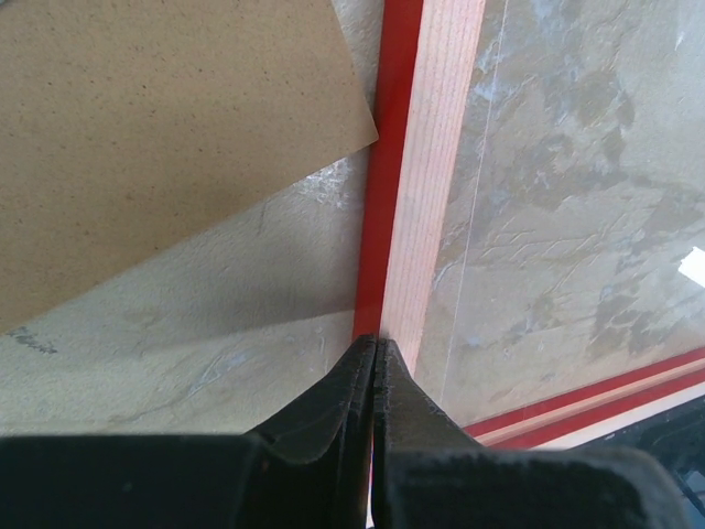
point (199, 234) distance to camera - 13.0 centimetres.
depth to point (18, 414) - 13.9 centimetres.
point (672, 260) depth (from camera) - 22.5 centimetres.
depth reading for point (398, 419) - 8.3 centimetres.
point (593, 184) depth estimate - 17.4 centimetres.
